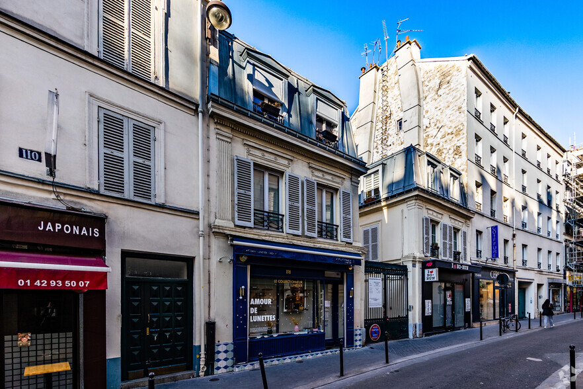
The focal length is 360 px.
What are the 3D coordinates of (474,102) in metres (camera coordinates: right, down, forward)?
(11.46, -5.78, 22.33)

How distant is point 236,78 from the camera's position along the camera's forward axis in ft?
34.6

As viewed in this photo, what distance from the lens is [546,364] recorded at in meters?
9.60

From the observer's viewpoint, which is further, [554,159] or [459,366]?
[554,159]

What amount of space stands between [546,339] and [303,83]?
45.3 ft

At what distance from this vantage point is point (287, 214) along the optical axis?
11203 millimetres

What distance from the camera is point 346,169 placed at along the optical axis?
13516 mm

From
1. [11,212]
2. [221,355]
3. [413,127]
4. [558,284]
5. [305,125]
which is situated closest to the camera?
[11,212]

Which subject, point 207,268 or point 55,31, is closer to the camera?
point 55,31

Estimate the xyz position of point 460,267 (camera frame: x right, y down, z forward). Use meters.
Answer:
(8.42, 3.64, 17.75)

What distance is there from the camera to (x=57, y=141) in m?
6.91

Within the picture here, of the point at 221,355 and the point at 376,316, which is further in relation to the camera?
the point at 376,316

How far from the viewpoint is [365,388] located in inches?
307

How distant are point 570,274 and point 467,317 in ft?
65.2

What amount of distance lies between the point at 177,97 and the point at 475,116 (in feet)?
64.1

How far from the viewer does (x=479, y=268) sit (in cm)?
1922

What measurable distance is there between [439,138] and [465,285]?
29.3 ft

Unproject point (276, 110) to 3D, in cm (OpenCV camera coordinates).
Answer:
(-48, -272, 1151)

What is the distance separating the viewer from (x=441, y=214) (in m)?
18.1

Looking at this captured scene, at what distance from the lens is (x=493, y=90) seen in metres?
24.4

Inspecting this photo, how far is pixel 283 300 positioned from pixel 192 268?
334 centimetres

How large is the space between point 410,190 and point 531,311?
1756 cm

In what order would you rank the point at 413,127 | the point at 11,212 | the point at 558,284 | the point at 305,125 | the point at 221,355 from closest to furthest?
the point at 11,212
the point at 221,355
the point at 305,125
the point at 413,127
the point at 558,284
